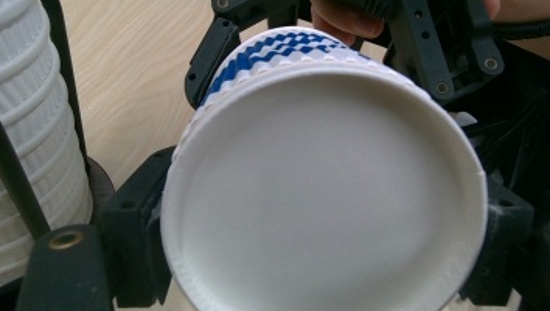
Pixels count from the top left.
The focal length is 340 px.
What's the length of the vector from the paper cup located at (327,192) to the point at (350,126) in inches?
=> 0.6 inches.
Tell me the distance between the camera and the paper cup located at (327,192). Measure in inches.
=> 2.8 inches.
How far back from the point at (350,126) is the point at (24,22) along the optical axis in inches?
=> 1.1 inches.
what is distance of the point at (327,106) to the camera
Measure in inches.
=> 2.6 inches.
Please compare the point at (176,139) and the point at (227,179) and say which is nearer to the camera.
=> The point at (227,179).
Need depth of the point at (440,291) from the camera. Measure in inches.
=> 3.0 inches.
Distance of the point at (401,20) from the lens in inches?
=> 5.4 inches.
